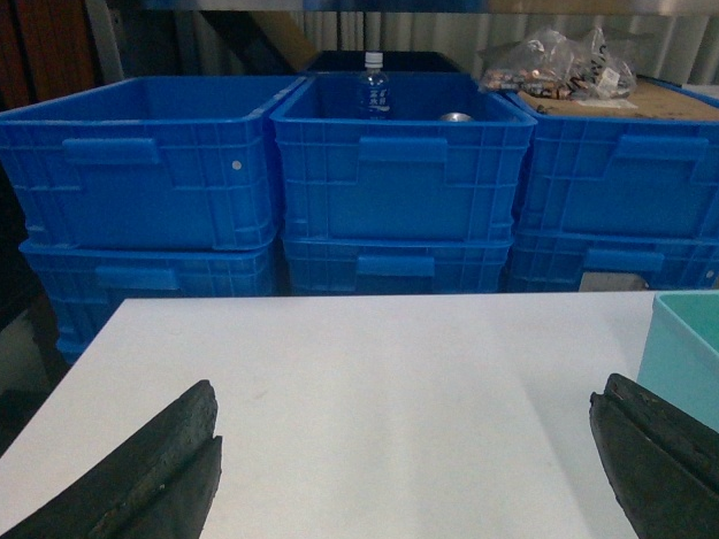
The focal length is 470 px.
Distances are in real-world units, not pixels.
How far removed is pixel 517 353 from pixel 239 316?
0.319 m

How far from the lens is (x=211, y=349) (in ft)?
1.652

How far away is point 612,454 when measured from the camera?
0.096 meters

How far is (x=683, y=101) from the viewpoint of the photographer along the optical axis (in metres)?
0.737

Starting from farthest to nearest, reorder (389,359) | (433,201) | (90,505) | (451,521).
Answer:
(433,201) > (389,359) > (451,521) > (90,505)

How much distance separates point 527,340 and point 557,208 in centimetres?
21.8

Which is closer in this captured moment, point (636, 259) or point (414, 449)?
point (414, 449)

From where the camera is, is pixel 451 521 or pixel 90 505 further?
pixel 451 521

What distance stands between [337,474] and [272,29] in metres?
1.314

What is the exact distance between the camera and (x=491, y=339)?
20.39 inches

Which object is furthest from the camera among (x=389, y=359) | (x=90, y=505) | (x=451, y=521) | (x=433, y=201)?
(x=433, y=201)

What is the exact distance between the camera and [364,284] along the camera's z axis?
2.137 feet

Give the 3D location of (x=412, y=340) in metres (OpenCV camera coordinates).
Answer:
(0.059, 0.080, 0.517)

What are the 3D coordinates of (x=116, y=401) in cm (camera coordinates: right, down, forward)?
(-22.9, 12.6, 44.1)

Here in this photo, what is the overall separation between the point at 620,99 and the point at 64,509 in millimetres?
900

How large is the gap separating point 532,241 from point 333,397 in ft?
1.247

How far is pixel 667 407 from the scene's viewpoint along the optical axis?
84 millimetres

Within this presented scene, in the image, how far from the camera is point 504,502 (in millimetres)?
340

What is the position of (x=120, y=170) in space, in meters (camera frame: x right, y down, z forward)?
(-0.271, -0.112, 0.535)

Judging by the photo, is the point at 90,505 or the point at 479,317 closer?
the point at 90,505

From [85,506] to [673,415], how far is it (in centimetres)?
9.7

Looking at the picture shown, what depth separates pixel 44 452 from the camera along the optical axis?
388 millimetres

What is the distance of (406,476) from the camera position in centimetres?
36.2
